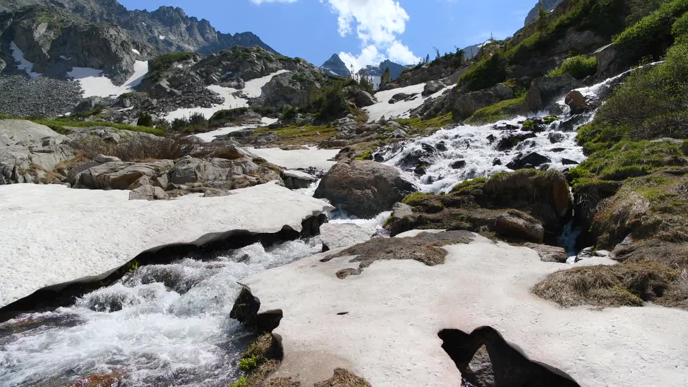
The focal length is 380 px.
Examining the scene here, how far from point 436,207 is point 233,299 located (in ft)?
26.7

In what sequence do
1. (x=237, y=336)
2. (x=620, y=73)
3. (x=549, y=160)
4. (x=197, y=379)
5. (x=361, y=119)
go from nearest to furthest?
(x=197, y=379) → (x=237, y=336) → (x=549, y=160) → (x=620, y=73) → (x=361, y=119)

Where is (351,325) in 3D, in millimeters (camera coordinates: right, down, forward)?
(129, 2200, 6320)

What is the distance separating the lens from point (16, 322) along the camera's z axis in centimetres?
833

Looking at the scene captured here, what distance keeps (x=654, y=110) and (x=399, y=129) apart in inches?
1045

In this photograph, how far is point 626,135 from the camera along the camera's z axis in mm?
17188

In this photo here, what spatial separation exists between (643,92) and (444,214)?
1197cm

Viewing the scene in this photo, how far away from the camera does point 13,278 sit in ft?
29.8

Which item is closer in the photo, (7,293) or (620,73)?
(7,293)

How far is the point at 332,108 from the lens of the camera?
242 feet

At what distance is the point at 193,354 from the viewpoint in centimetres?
710

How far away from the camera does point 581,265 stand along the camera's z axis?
27.2 ft

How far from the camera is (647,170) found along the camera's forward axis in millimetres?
12641

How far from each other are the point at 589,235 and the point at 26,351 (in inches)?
558

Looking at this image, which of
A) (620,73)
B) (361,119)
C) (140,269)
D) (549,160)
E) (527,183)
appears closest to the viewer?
(140,269)

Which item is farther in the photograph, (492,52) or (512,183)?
(492,52)

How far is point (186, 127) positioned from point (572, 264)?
8075 centimetres

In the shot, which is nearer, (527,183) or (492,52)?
(527,183)

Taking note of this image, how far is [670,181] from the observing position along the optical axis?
11.1m

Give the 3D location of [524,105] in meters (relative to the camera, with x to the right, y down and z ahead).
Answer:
(15.38, -7.50, 32.47)

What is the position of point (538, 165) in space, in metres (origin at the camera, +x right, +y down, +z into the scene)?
(9.69, -1.40, 18.94)

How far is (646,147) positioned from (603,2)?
40.9 meters

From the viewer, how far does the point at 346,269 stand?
8.94m
